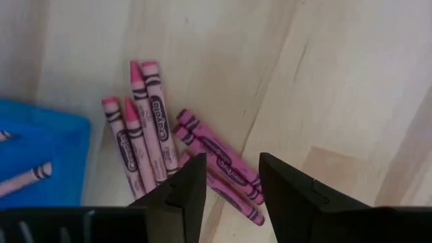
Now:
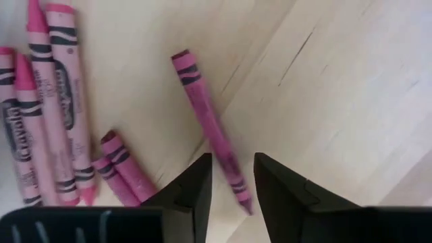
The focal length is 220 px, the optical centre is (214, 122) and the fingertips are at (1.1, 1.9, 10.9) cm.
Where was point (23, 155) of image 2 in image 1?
[132, 167]
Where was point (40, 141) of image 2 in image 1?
[144, 154]
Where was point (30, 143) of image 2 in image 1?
[137, 157]
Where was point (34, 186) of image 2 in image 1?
[142, 188]
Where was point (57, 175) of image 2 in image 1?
[157, 177]
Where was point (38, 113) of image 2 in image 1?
[142, 135]
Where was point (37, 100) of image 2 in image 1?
[140, 126]
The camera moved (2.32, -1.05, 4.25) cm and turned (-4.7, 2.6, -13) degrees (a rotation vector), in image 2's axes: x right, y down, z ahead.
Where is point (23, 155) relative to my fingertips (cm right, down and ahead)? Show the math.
Same point in image 1: (132, 167)
Lens distortion: small
Without the rotation = (132, 167) rotated by (4.7, -2.6, 13) degrees = (115, 128)
Shift in x = 115 - 23 = 92 px
Pixels from centre = 115 - 214 = -99 px
Depth = (focal length * move right - pixels from centre * move ahead) / shift = (220 * 2.32 - (-99) * 4.25) / 92 = (510.4 - (-420.75)) / 92 = 931.15 / 92 = 10.1 cm
Right of the camera ≈ -8.9 cm
Down from the camera ≈ 1.6 cm
Offset = (right, down, depth) - fingertips = (-8.9, 1.6, 10.1) - (1.1, 1.9, 10.9) = (-10.0, -0.3, -0.8) cm
Would the fingertips close on that exact spot? no
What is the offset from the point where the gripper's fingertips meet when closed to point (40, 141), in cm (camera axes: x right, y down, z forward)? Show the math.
Same point in image 1: (144, 154)
Lens distortion: small
Without the rotation = (144, 154) rotated by (4.7, -2.6, 13) degrees = (130, 118)
Shift in x = 130 - 40 = 90 px
Pixels from centre = 130 - 214 = -84 px
Depth = (focal length * move right - pixels from centre * move ahead) / shift = (220 * 2.32 - (-84) * 4.25) / 90 = (510.4 - (-357)) / 90 = 867.4 / 90 = 9.6 cm
Right of the camera ≈ -7.8 cm
Down from the camera ≈ 0.9 cm
Offset = (right, down, depth) - fingertips = (-7.8, 0.9, 9.6) - (1.1, 1.9, 10.9) = (-8.9, -1.0, -1.3) cm
Would the fingertips close on that exact spot? no
